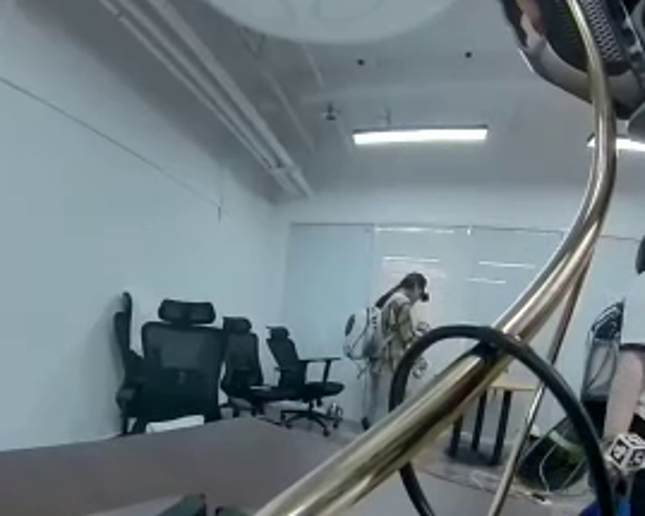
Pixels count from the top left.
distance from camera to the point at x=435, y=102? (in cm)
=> 384 cm
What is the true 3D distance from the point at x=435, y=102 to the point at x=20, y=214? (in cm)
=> 387 cm
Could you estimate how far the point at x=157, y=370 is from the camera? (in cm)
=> 176 cm
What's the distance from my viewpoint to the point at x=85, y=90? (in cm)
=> 178 cm
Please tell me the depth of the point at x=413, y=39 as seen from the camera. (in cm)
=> 314 cm
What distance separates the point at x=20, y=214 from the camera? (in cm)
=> 140 cm
